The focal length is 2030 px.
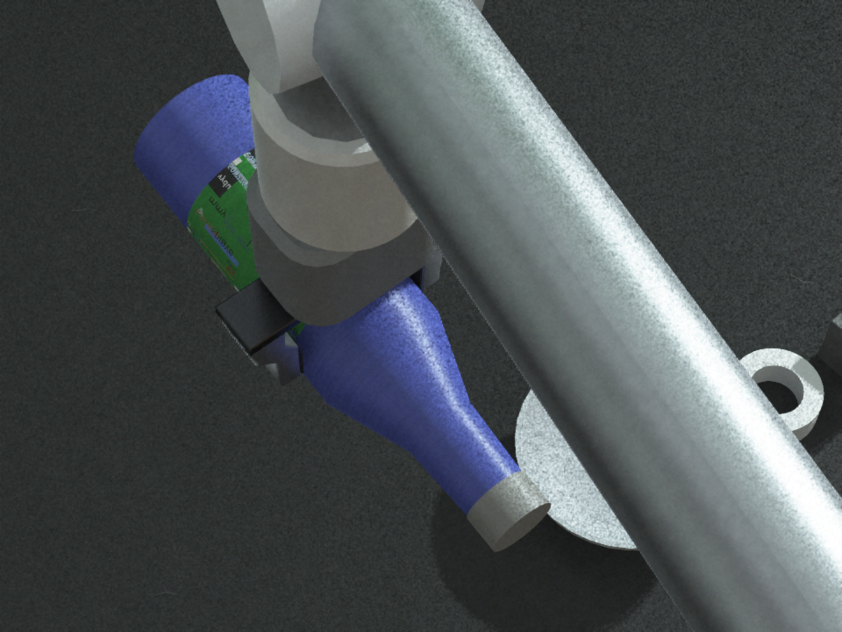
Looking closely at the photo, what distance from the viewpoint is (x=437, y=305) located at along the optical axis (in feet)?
4.004

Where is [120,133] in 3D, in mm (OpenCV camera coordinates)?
(-190, -115, 1283)

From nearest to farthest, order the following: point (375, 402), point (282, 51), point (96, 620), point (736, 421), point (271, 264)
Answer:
point (736, 421) → point (282, 51) → point (271, 264) → point (375, 402) → point (96, 620)

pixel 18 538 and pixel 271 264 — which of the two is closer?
pixel 271 264

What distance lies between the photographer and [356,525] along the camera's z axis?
45.14 inches

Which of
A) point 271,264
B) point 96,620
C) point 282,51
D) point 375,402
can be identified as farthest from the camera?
point 96,620

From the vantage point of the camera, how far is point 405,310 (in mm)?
823

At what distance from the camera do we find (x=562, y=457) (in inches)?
45.77

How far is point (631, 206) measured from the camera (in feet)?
4.126

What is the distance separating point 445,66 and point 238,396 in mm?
655

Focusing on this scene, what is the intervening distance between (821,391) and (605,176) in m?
0.200

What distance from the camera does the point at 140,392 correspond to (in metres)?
1.189

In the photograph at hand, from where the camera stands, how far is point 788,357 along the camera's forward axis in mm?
1182

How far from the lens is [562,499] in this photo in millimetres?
1145

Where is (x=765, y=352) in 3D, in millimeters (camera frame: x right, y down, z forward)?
(201, 21, 1184)

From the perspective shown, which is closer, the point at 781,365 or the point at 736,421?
the point at 736,421

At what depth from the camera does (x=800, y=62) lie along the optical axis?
1.315m

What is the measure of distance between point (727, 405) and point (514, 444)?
68.6 centimetres

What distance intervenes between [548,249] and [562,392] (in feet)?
0.123

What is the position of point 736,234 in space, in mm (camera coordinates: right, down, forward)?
(194, -50, 1248)

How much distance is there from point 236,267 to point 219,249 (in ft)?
0.037

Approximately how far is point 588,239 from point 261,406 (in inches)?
26.92

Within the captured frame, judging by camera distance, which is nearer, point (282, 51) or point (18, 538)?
point (282, 51)
